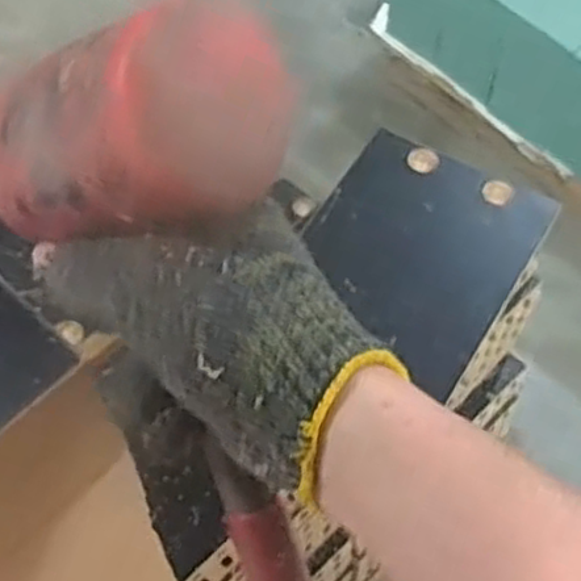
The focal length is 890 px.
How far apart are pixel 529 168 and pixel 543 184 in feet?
0.144

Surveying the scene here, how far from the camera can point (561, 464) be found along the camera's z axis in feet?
5.263

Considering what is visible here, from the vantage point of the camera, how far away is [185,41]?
0.251 meters

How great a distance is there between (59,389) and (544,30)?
1.497 metres

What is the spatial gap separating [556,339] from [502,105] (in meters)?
0.475

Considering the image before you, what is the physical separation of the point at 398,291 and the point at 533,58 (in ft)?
3.079

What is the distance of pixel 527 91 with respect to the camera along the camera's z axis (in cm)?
172.9

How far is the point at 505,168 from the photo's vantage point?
71.81 inches

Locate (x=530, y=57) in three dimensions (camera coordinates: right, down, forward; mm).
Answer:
(450, -437, 1717)

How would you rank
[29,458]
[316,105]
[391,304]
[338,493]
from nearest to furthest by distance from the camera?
[338,493] → [29,458] → [391,304] → [316,105]

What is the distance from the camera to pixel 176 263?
27.0 centimetres

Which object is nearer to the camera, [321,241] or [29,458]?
[29,458]

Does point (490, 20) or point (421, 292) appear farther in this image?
point (490, 20)

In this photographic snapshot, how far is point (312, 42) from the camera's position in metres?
2.062

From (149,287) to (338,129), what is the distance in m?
1.772

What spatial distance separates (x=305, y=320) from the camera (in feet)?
0.879

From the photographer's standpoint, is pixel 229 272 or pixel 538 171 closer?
pixel 229 272

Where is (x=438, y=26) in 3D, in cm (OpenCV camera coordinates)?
(30.0, -53.5, 185.5)

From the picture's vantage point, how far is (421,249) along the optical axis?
0.986m

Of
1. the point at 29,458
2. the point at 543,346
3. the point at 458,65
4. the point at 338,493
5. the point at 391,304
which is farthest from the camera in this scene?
the point at 458,65

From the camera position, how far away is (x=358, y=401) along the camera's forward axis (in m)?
0.252

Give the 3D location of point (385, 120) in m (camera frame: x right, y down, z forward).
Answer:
(0.203, -0.362, 1.932)

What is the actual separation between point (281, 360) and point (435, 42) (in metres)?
1.711
